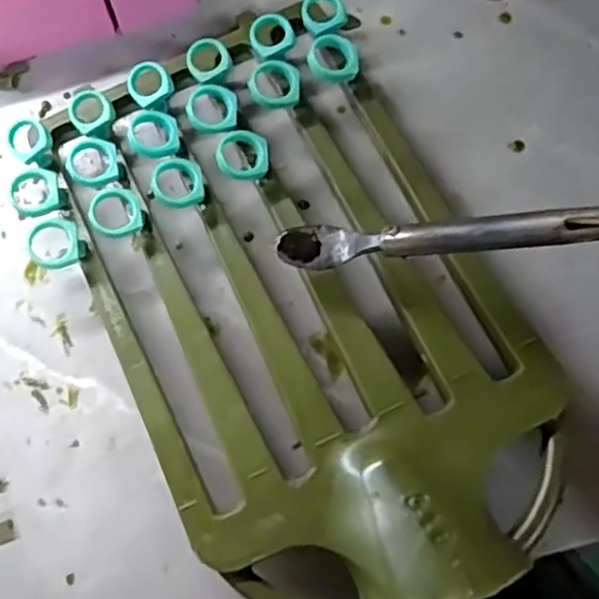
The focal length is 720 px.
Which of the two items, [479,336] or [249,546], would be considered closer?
[249,546]

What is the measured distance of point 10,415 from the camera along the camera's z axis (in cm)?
39.9

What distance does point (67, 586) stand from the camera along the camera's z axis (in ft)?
1.261

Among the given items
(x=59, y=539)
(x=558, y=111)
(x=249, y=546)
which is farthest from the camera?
(x=558, y=111)

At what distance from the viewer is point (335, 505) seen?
35.4 centimetres

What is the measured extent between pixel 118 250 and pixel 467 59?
0.250m

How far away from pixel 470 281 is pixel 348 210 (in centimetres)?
7.5

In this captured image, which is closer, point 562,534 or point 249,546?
point 249,546

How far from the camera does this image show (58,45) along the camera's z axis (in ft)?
1.454

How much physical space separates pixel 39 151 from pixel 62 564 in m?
0.232

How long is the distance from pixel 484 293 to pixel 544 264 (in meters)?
0.057

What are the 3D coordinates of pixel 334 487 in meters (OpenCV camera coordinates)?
(0.014, 0.088, 0.358)

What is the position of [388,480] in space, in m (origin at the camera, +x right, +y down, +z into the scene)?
(0.039, 0.083, 0.356)

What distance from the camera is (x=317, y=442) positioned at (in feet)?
1.214

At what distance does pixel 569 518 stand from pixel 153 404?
22.0 cm

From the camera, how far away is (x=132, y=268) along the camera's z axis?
0.424 meters

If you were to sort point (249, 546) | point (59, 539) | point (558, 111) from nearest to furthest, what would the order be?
point (249, 546) → point (59, 539) → point (558, 111)

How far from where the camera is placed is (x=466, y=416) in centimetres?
37.1

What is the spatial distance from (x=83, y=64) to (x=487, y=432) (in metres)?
0.327

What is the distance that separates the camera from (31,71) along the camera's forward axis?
44.2cm

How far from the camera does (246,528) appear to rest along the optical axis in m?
0.355

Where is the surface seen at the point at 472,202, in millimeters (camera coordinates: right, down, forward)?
(99, -59, 442)
